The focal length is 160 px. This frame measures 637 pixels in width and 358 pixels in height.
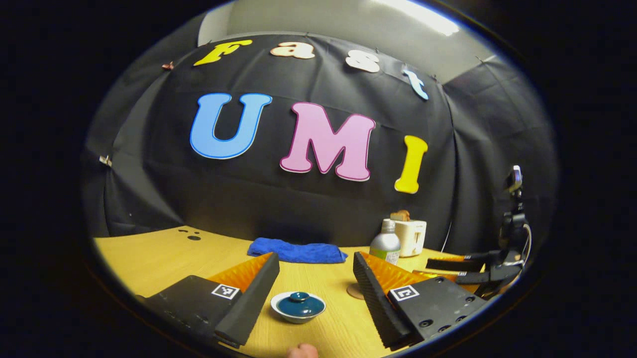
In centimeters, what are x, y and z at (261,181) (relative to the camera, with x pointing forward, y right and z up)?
(57.1, -22.8, 0.4)

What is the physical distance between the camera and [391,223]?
27.4 cm

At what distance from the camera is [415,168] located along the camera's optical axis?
682mm

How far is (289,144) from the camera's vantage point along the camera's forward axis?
0.585m

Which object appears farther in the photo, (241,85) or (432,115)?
(432,115)

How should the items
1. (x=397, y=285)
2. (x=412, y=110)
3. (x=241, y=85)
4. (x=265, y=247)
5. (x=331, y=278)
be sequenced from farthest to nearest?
(x=412, y=110) → (x=241, y=85) → (x=265, y=247) → (x=331, y=278) → (x=397, y=285)

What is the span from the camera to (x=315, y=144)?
60.1cm

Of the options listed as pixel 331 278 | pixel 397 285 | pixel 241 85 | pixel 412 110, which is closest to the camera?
pixel 397 285

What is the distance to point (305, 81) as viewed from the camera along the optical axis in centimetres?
59.1

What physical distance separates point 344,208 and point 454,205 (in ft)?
2.448

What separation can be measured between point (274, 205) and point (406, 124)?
0.746 metres

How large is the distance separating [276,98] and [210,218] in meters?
0.636

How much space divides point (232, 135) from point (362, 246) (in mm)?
768

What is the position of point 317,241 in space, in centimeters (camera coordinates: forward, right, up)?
(62.9, -2.1, -28.0)

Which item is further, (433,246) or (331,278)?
(433,246)

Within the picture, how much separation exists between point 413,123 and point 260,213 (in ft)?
2.845

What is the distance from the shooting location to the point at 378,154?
649mm

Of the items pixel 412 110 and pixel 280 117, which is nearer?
pixel 280 117

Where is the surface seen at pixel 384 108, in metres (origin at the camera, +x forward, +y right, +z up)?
(0.655, 0.299, 0.408)

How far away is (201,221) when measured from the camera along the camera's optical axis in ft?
1.756

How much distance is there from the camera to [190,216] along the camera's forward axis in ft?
1.709

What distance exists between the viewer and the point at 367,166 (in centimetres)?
64.2

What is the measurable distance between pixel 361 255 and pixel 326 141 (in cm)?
54.0
